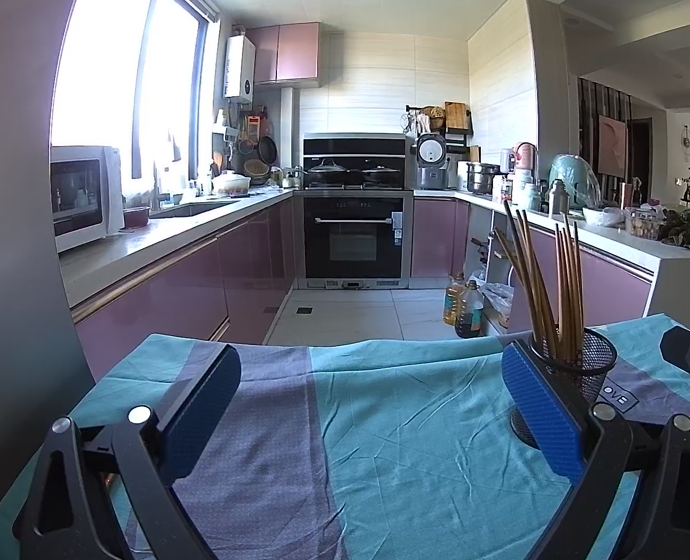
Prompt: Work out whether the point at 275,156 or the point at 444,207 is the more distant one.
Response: point at 275,156

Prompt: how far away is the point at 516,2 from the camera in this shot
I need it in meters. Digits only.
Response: 1.32

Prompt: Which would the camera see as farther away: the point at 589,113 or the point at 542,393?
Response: point at 589,113

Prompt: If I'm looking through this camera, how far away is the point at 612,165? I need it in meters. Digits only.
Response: 2.64

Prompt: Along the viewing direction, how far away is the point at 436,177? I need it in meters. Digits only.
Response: 2.36

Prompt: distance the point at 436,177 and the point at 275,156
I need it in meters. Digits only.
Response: 1.39

